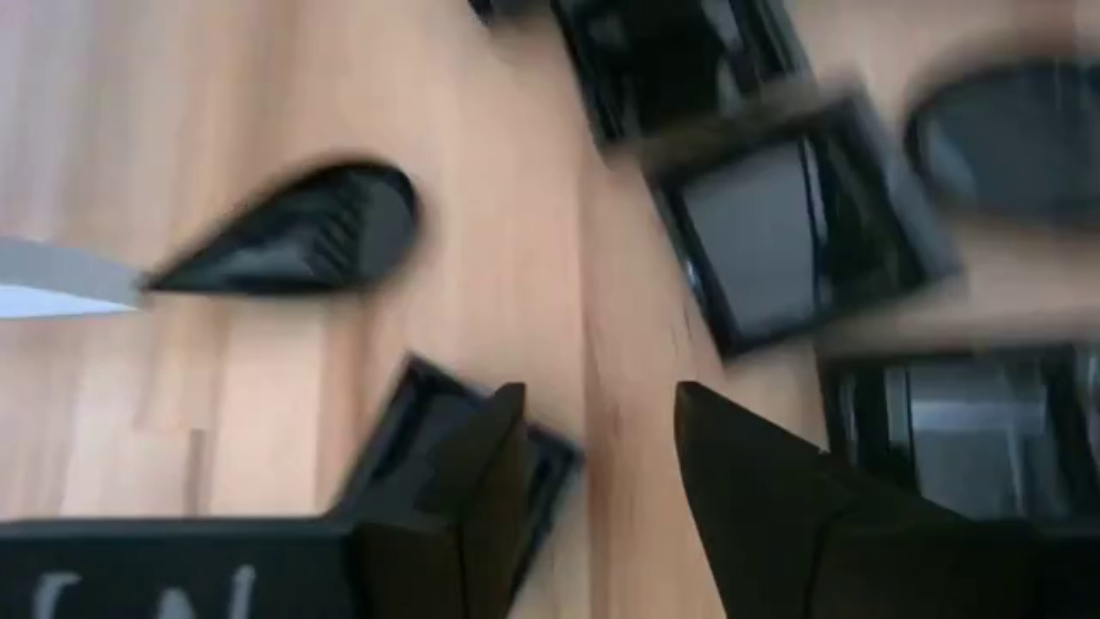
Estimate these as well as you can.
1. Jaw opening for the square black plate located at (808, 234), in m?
around 0.063 m
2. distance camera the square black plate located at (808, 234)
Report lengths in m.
around 0.149 m
